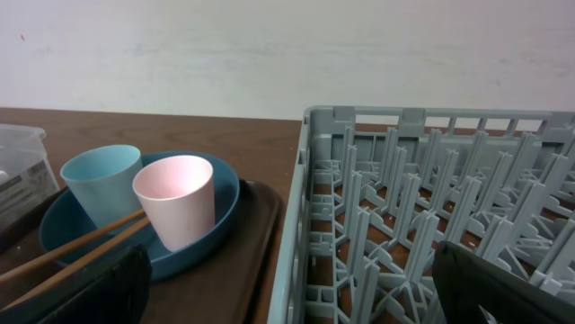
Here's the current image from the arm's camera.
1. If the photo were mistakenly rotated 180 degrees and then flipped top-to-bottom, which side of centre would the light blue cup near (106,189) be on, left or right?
Right.
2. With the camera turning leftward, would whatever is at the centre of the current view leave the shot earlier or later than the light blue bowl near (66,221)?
Earlier.
